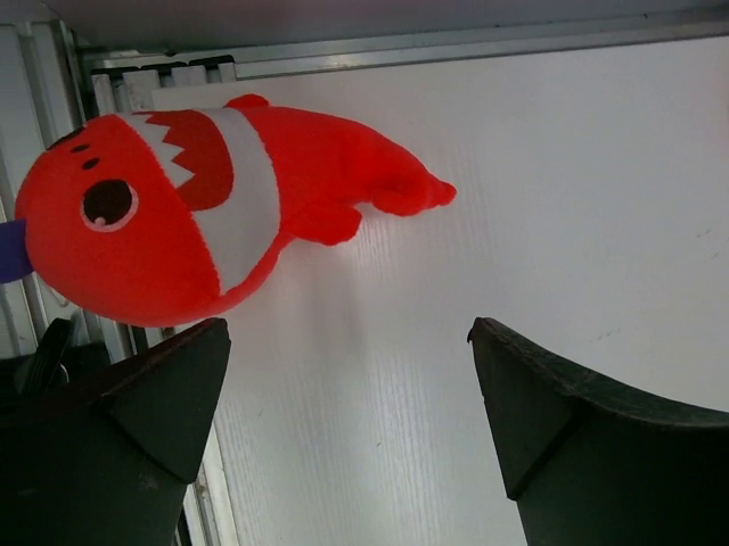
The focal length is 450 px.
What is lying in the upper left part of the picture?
A red plush shark-like toy
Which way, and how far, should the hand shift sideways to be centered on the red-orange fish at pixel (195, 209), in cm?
Left by 6.8 centimeters.
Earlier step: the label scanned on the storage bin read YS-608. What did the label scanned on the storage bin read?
The storage bin's label read YS-608.
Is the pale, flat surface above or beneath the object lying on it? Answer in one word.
Beneath
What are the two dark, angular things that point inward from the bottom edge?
The gripper's fingers
